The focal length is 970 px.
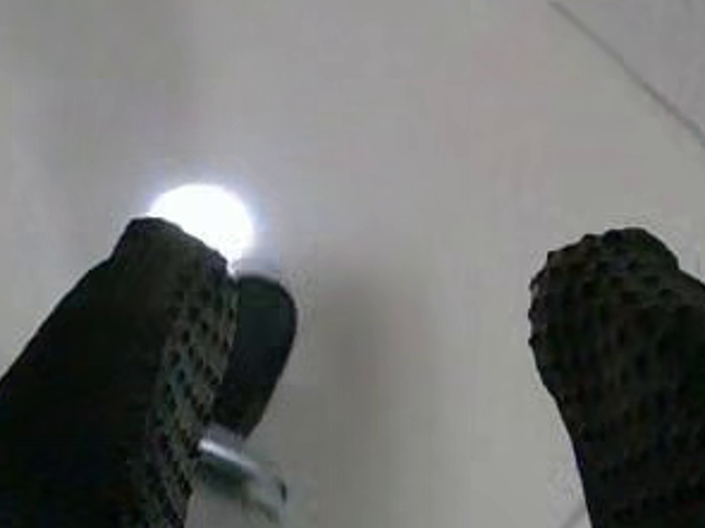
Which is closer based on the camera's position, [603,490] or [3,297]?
[603,490]

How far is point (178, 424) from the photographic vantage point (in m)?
0.07

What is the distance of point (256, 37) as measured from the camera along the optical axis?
1.995ft

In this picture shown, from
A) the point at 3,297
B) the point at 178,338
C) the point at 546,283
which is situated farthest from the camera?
the point at 3,297

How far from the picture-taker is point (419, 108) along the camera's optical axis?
62.0 centimetres

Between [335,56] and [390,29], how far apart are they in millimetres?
40

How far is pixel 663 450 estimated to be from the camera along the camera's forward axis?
0.251 ft

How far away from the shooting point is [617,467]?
8.4 centimetres

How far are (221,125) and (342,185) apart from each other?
8.6 cm

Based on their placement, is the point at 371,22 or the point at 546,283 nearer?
the point at 546,283

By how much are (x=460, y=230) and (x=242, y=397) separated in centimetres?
17.3

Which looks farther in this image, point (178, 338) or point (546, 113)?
point (546, 113)

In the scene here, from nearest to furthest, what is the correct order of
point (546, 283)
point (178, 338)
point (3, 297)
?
point (178, 338)
point (546, 283)
point (3, 297)

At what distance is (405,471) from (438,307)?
0.10 metres

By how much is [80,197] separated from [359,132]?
181 millimetres

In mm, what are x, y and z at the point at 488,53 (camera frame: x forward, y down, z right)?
(624, -137, 88)

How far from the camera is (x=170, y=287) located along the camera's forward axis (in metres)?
0.08

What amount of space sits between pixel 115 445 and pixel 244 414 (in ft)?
1.76

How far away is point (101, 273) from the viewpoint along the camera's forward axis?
90 millimetres

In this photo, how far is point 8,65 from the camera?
59.4 centimetres

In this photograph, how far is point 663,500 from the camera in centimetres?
7.6

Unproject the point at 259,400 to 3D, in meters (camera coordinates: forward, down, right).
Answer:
(0.594, 0.082, -0.058)

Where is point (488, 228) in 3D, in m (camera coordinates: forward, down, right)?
(0.625, -0.024, 0.086)
